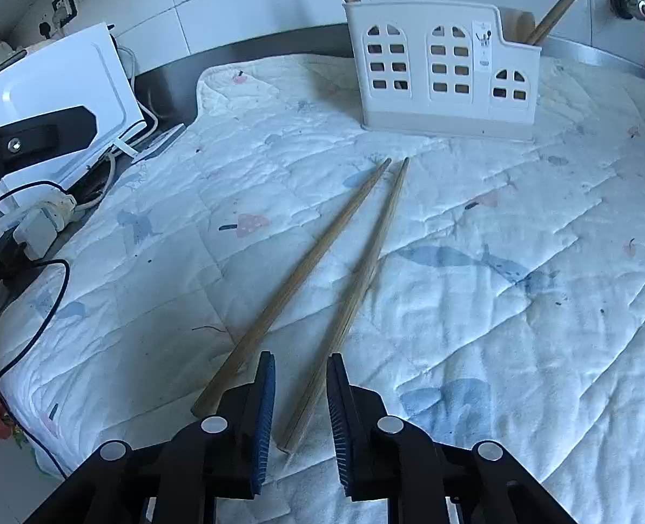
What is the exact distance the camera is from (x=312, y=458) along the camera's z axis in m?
0.12

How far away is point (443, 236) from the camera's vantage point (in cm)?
20.3

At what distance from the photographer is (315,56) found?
415 millimetres

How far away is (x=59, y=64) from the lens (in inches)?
12.88

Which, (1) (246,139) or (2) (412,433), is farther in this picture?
(1) (246,139)

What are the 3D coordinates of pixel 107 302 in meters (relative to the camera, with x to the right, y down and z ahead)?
(-0.158, 0.028, 0.207)

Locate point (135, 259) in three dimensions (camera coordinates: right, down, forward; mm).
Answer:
(-150, -3, 238)

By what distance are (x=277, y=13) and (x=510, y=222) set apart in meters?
0.46

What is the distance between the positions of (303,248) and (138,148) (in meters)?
0.49

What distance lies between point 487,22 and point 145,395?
1.267 feet

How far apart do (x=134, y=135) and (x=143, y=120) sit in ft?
0.11

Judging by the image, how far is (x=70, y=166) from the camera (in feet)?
1.32

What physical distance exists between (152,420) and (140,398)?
0.055 feet

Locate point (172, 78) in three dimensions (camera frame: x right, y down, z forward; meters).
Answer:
(-0.277, -0.356, 0.516)

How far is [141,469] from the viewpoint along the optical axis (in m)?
0.06

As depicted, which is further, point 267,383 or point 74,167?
point 74,167

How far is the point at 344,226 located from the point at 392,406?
0.416 feet

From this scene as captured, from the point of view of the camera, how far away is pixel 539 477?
0.09 metres

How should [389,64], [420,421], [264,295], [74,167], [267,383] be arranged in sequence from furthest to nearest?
[74,167], [389,64], [264,295], [420,421], [267,383]

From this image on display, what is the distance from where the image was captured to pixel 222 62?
1.549ft

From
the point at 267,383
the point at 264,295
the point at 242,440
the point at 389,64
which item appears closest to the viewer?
the point at 242,440

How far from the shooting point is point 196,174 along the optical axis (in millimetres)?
329

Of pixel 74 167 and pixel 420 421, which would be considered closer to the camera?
pixel 420 421
